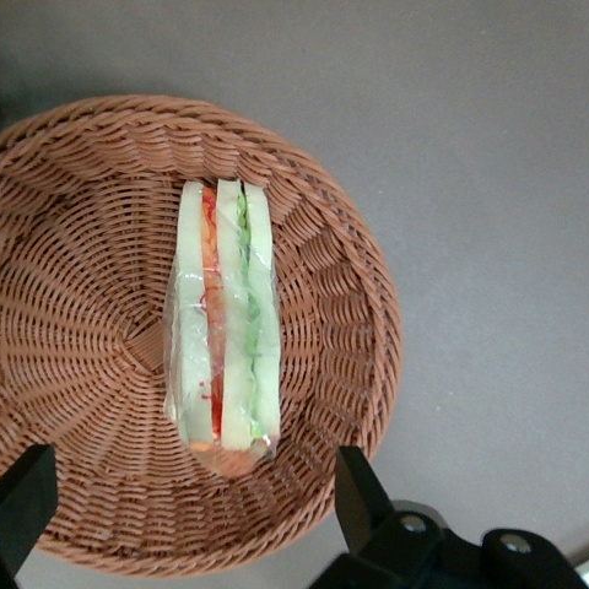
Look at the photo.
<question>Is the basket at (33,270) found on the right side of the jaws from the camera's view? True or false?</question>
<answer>false</answer>
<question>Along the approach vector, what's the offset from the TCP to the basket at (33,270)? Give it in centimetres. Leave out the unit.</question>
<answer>15.3</answer>
